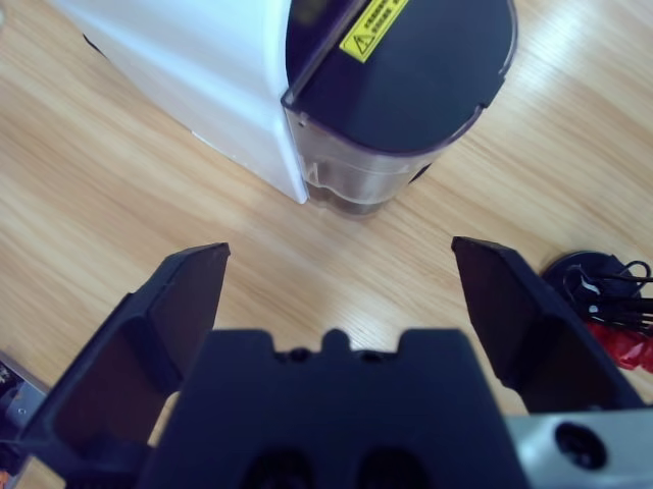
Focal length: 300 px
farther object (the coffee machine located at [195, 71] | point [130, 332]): The coffee machine located at [195, 71]
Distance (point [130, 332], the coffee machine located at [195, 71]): 12.6 cm
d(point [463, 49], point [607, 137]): 28.8 cm
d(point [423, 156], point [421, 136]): 0.8 cm
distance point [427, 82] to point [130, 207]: 28.0 cm
